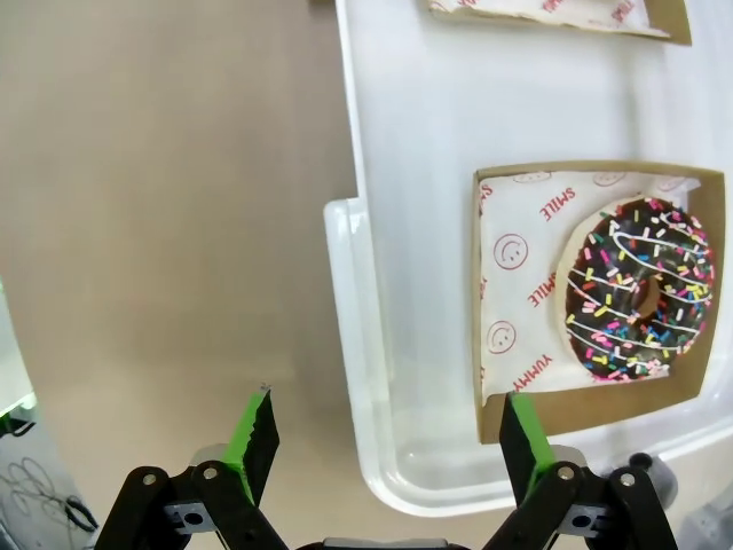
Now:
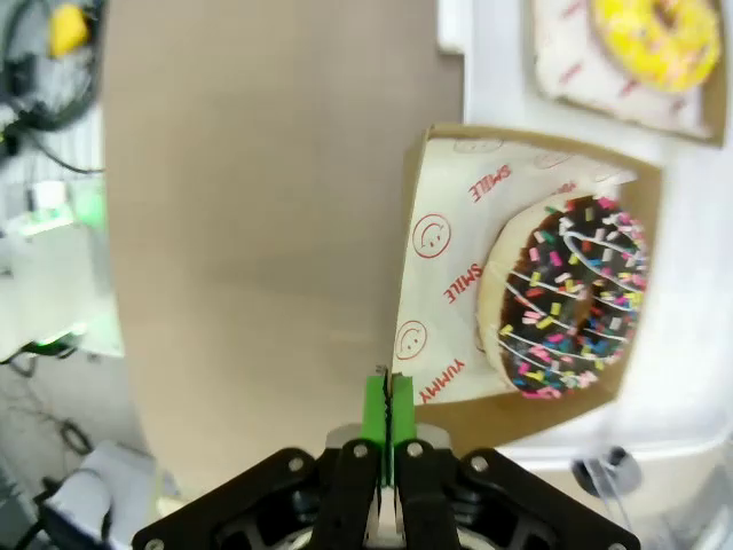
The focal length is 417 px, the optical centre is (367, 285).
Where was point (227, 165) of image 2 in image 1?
[99, 189]
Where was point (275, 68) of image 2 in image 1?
[133, 67]
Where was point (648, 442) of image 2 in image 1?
[675, 436]
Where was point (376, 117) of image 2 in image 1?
[246, 93]
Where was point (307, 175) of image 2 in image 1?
[180, 181]
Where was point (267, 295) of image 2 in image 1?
[165, 334]
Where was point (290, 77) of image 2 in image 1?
[149, 73]
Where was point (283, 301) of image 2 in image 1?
[183, 340]
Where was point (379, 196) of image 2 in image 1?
[265, 188]
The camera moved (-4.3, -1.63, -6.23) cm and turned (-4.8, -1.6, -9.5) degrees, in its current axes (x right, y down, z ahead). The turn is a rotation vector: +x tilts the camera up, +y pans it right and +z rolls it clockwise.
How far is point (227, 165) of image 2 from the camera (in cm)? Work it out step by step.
Same point in image 1: (99, 189)
Lens distortion: too large to triangulate
Estimated depth ≈ 26.3 cm
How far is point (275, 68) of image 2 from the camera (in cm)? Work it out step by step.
Same point in image 1: (133, 67)
Lens distortion: too large to triangulate
Estimated depth ≈ 23.8 cm
